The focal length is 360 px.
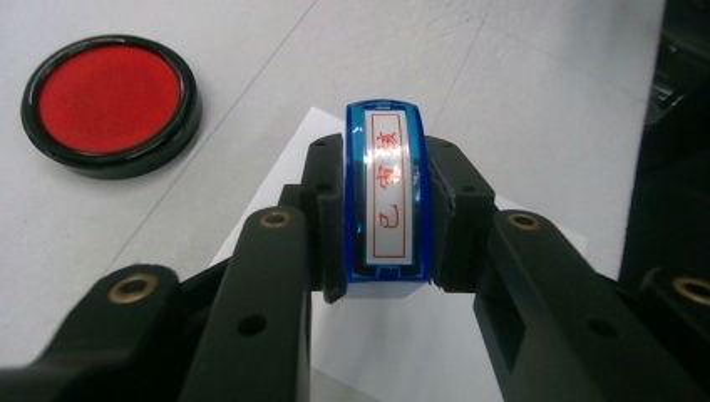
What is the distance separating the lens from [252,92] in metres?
0.178

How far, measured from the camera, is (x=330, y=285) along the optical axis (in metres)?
0.094

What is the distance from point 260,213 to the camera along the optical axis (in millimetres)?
81

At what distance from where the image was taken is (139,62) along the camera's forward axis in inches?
6.39

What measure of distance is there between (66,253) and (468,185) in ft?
0.498

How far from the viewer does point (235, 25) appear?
0.630ft

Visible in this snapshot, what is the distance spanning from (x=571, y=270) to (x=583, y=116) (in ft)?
0.569

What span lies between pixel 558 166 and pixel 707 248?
0.082 metres

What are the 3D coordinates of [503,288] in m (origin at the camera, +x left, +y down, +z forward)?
(-0.032, 0.019, 0.078)

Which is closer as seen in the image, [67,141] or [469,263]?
[469,263]

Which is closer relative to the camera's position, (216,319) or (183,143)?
(216,319)

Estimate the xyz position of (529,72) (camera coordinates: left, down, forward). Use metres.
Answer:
(-0.102, -0.073, 0.207)

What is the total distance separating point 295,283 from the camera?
0.202ft

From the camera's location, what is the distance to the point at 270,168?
164 millimetres

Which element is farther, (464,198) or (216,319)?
(464,198)

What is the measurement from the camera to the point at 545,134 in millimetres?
192

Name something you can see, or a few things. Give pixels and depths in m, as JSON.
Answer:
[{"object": "stamp", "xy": [385, 201], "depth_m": 0.097}]

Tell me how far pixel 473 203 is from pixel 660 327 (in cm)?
3.9
